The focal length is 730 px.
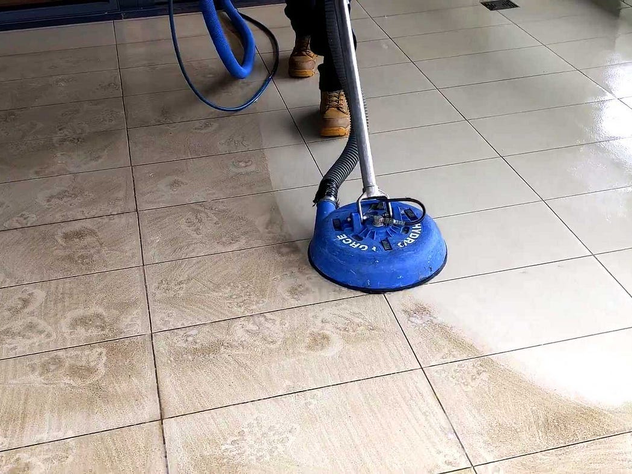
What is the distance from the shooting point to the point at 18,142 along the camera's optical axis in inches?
92.8

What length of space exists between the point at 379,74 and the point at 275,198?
942mm

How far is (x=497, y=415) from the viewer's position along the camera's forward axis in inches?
52.4

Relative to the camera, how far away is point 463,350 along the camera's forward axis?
1479 millimetres

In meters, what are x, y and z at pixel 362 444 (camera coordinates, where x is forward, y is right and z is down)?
(1.29, 0.08, 0.37)

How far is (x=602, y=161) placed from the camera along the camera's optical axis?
6.94ft

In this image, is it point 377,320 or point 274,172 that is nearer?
point 377,320

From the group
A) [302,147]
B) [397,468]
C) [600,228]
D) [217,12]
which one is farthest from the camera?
[217,12]

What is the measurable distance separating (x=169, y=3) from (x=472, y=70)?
1.14 meters

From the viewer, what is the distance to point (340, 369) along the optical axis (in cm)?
145

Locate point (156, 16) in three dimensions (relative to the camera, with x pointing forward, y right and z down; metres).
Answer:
(3.39, -0.74, -1.02)

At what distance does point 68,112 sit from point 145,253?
37.8 inches

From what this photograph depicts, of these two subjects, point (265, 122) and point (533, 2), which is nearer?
point (265, 122)

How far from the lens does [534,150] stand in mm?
2183

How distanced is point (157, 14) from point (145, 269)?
2.01 metres

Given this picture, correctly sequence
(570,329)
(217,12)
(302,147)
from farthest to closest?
(217,12) → (302,147) → (570,329)

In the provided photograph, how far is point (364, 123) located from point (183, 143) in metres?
0.88

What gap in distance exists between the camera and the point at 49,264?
179cm

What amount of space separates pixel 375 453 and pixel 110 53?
2273 mm

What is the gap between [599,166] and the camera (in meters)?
2.09

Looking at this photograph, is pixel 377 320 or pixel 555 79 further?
pixel 555 79

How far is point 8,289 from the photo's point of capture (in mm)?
1712

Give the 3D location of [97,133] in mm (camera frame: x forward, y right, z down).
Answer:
(2396, -715, -338)
